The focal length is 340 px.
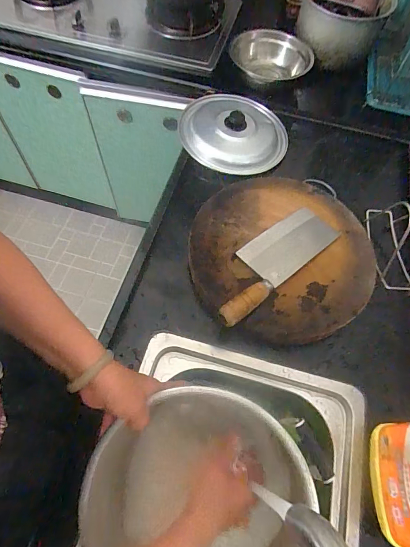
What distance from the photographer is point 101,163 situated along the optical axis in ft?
4.33

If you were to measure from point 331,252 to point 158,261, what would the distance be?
324mm

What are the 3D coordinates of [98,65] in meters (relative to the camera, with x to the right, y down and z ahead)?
(-0.297, -0.581, 0.942)

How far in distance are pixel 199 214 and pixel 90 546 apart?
54.4 cm

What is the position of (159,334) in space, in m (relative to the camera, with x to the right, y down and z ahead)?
(-0.079, 0.106, 0.581)

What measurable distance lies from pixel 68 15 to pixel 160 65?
35.6cm

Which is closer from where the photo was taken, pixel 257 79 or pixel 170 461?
pixel 170 461

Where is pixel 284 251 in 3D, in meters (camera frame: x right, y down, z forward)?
(0.145, -0.039, 0.613)

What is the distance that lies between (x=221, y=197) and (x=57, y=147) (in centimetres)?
92.6

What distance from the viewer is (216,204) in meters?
0.68

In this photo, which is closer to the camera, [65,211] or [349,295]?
[349,295]

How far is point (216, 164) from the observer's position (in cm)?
77.4

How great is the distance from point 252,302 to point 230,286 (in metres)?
0.07

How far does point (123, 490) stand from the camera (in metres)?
0.48

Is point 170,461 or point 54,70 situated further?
point 54,70

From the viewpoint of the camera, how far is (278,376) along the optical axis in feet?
1.87

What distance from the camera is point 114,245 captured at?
1590mm

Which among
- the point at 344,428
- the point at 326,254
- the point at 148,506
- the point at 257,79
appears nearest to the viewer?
the point at 148,506

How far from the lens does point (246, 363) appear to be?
57.5 centimetres

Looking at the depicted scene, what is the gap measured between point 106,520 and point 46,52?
112.7 cm

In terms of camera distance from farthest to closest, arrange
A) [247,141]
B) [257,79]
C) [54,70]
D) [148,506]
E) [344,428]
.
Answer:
[54,70], [257,79], [247,141], [344,428], [148,506]

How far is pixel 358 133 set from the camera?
912 mm

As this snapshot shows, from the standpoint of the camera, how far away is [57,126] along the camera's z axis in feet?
3.95
